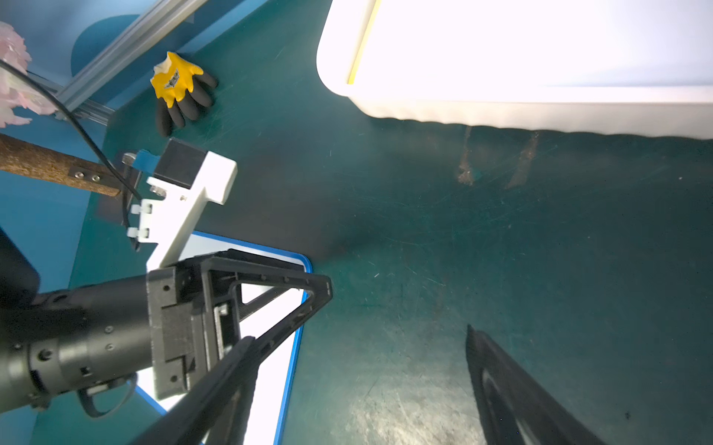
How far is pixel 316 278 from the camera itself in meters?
0.170

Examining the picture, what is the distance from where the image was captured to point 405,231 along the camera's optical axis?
0.780 feet

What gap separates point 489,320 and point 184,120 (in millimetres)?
550

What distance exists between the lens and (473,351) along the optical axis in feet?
0.318

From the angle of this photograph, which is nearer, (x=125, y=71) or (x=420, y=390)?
(x=420, y=390)

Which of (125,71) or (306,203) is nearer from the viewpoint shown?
(306,203)

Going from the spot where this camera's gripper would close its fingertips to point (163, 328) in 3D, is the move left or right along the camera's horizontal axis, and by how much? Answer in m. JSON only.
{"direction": "left", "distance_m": 0.105}

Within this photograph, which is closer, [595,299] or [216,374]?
[216,374]

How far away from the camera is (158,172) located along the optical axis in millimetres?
166

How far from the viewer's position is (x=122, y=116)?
0.611 m

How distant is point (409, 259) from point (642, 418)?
16.4cm

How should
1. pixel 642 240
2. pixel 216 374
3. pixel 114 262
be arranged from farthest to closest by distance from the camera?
1. pixel 114 262
2. pixel 642 240
3. pixel 216 374

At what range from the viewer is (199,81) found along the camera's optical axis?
1.492 feet

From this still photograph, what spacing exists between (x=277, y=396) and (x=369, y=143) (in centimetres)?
26.5

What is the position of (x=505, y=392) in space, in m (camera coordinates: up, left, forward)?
(-0.052, -0.046, 0.076)

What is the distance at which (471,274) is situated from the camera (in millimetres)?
205

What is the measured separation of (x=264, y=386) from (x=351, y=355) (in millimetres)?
107

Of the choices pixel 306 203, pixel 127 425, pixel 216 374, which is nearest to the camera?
pixel 216 374

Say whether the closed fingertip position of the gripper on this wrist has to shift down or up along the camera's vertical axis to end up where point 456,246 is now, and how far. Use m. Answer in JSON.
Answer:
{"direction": "up", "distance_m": 0.022}

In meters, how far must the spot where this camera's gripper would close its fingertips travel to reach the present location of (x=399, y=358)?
0.141

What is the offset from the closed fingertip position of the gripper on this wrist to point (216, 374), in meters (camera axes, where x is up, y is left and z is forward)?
(0.005, 0.043, -0.020)

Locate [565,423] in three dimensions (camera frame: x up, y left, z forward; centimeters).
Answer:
(-4.7, -4.9, 5.9)

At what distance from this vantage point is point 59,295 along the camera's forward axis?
143 mm

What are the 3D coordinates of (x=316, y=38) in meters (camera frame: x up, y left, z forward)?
(0.233, 0.057, 0.361)

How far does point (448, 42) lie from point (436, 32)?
0.061ft

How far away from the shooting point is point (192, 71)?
458 millimetres

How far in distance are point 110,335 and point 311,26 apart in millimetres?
406
